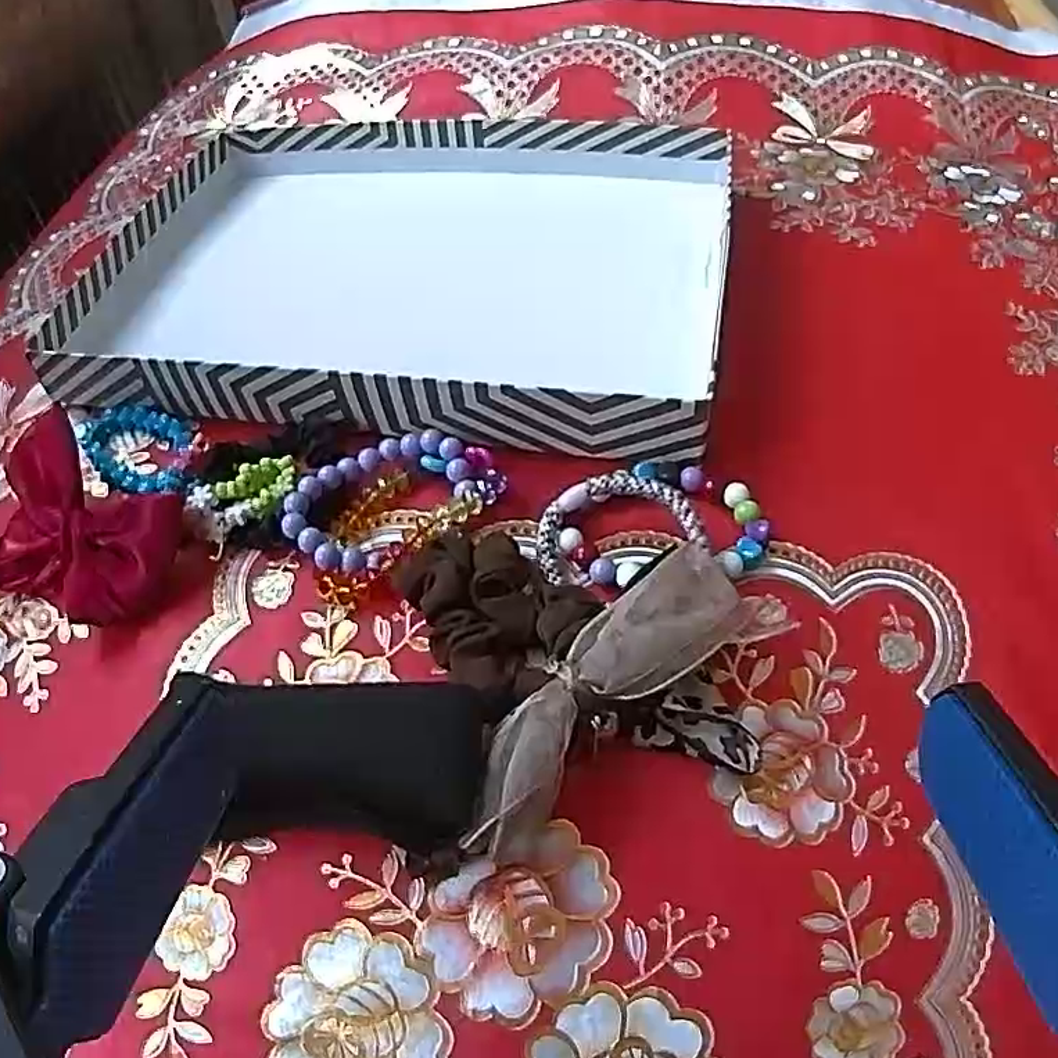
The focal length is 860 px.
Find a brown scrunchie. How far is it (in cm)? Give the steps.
Position in the image: (492, 612)
Edges: (438, 663), (524, 556)
Apparent size = sqrt((524 - 438)**2 + (663 - 556)**2) = 137 px
Physical size ~ 4.6 cm
Depth = focal length * physical size / apparent size = 860 * 4.6 / 137 = 28.9 cm
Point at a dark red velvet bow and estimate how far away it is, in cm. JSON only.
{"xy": [100, 556], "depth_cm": 30.1}
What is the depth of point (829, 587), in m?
0.293
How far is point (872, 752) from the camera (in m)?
0.249
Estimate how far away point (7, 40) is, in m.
0.566
